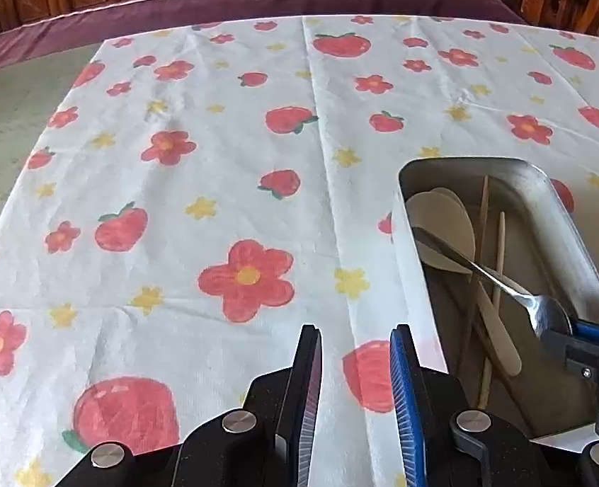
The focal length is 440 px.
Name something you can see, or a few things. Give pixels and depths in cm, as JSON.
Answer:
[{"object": "metal tray", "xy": [569, 237], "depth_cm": 26.2}, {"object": "metal spoon", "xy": [471, 269], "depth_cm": 29.3}]

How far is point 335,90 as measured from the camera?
1.550 ft

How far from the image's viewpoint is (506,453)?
67 mm

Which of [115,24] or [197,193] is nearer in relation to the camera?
[197,193]

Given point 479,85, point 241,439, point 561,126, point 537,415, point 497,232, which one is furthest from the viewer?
point 479,85

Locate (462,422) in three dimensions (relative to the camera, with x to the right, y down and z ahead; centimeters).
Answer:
(3.2, 3.6, 7.8)

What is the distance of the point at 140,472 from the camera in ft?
0.244

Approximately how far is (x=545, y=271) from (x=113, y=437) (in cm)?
33.2

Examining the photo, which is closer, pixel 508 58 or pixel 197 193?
pixel 197 193

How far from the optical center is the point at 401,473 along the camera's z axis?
0.220m

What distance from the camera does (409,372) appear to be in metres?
0.099

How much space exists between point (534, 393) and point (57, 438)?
0.316 m

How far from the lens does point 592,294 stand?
23.6 cm

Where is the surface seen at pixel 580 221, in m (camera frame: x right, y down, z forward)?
(0.252, -0.018, 0.333)

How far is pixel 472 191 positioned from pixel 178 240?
238mm

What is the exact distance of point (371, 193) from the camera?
36.3cm

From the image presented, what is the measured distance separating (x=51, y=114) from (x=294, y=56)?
1.089 feet

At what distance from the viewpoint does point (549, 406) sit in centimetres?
23.5
